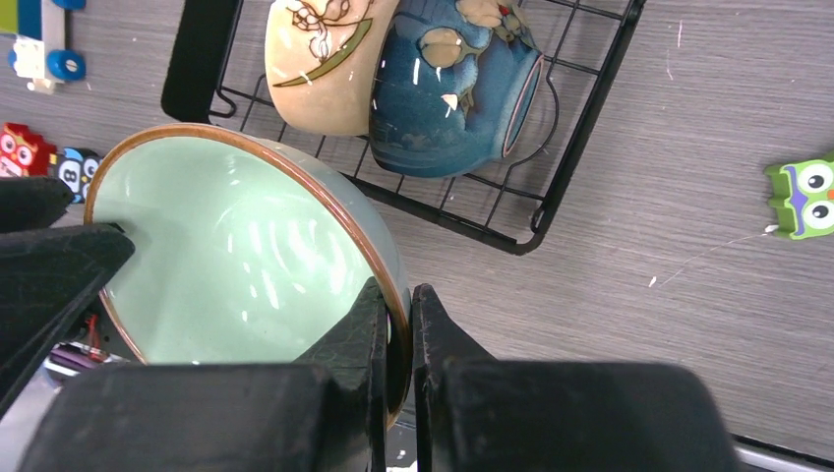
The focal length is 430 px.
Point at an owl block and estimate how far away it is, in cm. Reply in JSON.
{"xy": [804, 179], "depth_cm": 26.1}
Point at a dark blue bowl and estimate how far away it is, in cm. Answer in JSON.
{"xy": [458, 69], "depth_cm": 20.1}
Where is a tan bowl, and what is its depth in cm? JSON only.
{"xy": [326, 33], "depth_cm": 22.0}
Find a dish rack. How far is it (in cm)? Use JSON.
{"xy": [494, 204], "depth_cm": 32.7}
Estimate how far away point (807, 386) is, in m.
0.289
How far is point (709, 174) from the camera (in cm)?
28.9
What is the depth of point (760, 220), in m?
0.285
